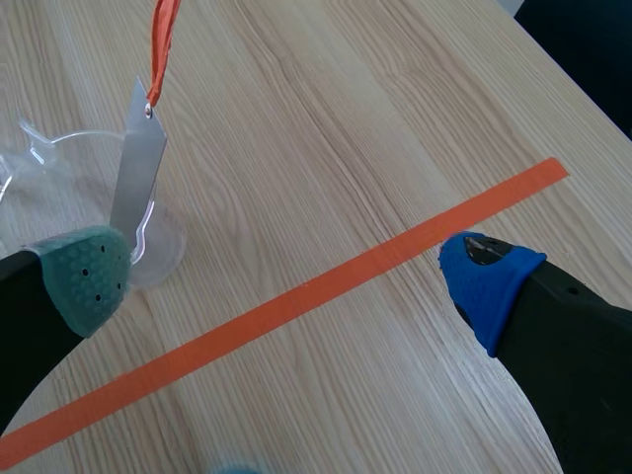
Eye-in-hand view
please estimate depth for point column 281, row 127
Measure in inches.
13.3 in
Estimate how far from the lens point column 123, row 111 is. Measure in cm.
34.7 cm
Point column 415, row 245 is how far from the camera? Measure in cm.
29.7 cm
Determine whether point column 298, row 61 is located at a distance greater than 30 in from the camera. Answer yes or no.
No
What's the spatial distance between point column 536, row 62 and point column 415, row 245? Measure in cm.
22.1 cm
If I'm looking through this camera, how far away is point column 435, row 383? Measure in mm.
263 mm
